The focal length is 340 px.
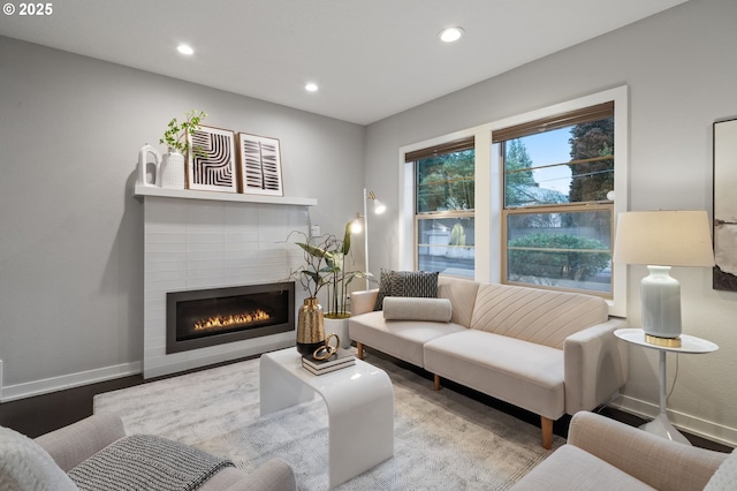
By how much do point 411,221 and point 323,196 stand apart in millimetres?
1145

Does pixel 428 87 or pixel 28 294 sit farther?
pixel 428 87

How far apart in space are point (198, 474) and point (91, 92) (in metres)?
3.22

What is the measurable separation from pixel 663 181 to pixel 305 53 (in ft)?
9.05

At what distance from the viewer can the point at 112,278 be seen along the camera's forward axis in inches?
117

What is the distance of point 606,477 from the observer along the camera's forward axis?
1.10 metres

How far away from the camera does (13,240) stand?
8.54 feet

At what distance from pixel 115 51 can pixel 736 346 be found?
4762mm

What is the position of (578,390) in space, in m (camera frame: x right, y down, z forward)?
(1.17, 0.80, 1.92)

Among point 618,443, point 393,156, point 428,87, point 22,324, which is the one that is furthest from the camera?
point 393,156

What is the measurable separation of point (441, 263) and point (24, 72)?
401cm

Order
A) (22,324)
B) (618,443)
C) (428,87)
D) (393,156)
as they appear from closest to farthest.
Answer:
(618,443) < (22,324) < (428,87) < (393,156)

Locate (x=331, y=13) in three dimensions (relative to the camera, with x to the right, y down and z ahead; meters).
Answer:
(-0.25, -1.55, 2.30)

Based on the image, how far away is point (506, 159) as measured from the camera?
3.29m

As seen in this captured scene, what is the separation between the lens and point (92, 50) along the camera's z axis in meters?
2.76

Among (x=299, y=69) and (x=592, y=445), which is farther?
(x=299, y=69)

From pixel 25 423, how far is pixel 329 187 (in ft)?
10.9

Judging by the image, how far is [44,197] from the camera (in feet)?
8.88

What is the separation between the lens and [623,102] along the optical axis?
2.41 metres

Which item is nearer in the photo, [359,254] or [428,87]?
[428,87]

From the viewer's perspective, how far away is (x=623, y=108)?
7.93 ft

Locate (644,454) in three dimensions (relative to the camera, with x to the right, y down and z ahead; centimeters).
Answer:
(91, 69, 114)

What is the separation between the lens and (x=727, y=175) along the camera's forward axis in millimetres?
2002
